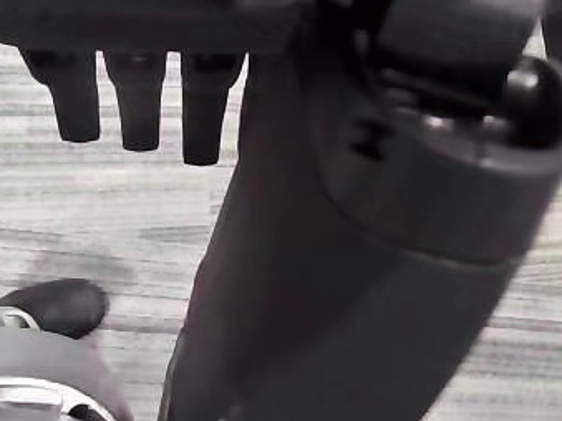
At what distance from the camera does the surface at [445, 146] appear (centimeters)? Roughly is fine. 6 cm.
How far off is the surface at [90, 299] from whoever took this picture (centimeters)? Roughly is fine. It's roughly 58 cm from the lens.
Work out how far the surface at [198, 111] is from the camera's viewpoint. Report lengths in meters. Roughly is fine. Estimated at 0.13 m.
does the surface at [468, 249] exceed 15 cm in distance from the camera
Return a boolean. False
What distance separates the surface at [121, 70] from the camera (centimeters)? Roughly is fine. Looks like 11 cm.
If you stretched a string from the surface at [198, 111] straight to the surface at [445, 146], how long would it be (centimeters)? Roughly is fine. About 9 cm.
